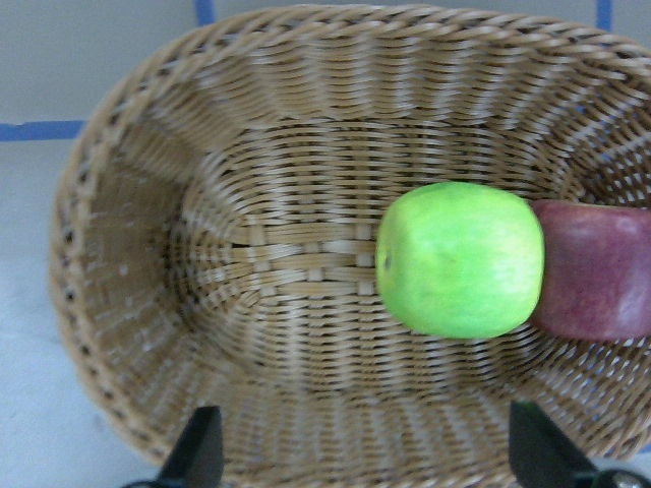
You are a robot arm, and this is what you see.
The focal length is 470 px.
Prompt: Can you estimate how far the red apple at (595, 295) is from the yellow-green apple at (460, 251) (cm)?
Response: I get 7.8 cm.

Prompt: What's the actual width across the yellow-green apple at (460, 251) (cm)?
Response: About 7.8 cm, judging by the image.

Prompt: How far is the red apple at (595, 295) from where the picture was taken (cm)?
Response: I'd estimate 23.2 cm.

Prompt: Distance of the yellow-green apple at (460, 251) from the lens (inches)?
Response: Estimated at 8.3 in.

